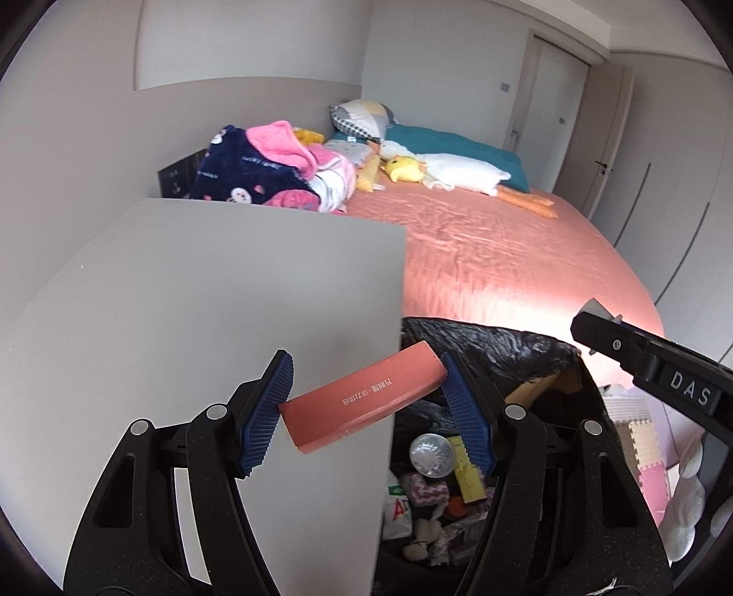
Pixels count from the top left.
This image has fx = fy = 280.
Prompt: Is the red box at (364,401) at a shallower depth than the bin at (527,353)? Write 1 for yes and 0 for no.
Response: 1

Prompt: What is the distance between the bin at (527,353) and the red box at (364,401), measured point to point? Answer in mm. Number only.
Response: 385

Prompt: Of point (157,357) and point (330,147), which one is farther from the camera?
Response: point (330,147)

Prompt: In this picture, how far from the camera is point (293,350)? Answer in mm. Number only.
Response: 215

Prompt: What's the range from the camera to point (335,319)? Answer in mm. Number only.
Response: 246

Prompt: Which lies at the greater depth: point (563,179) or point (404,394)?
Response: point (563,179)

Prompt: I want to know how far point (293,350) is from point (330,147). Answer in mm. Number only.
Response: 1433

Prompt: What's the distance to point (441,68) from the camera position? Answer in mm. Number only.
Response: 2035

